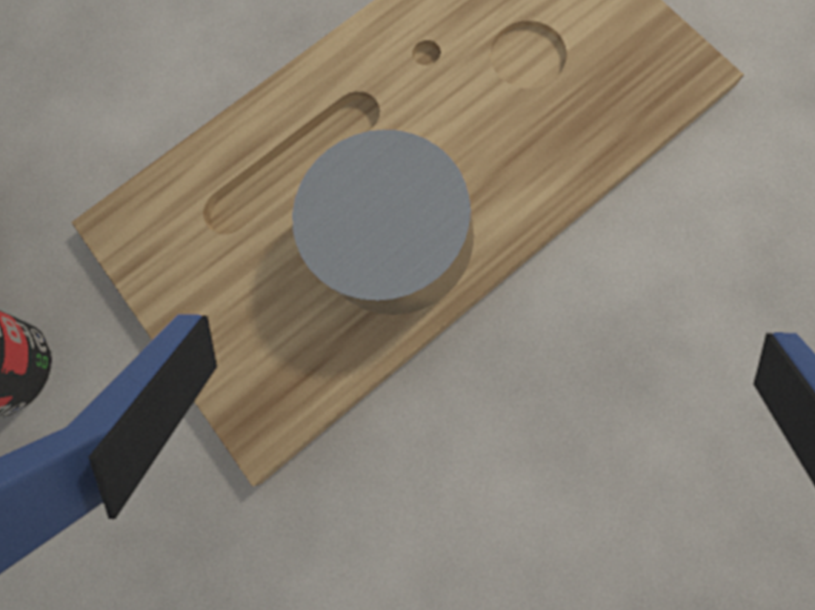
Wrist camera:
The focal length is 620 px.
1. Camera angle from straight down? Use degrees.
13
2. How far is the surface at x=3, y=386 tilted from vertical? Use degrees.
9
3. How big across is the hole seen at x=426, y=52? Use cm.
1
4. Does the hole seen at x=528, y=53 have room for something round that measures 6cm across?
No
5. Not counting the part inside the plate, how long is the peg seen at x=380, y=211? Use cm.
3
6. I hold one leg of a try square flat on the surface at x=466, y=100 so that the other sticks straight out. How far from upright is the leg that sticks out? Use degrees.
0
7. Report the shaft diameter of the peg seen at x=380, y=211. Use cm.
5
